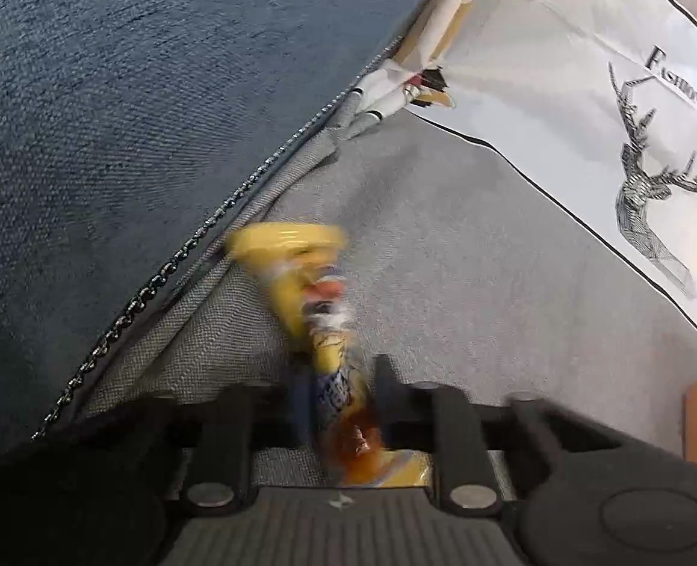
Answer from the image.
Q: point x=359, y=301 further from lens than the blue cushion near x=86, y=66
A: Yes.
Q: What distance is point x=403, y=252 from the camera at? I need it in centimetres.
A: Its depth is about 23.3 centimetres.
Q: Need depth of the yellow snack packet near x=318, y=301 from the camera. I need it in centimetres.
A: I'd estimate 15.2 centimetres.
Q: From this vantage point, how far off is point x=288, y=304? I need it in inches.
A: I'd say 6.1 inches.
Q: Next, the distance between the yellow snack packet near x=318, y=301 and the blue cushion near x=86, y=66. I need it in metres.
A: My estimate is 0.106 metres.
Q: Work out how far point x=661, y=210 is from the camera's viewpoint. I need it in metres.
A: That's 0.375 metres.
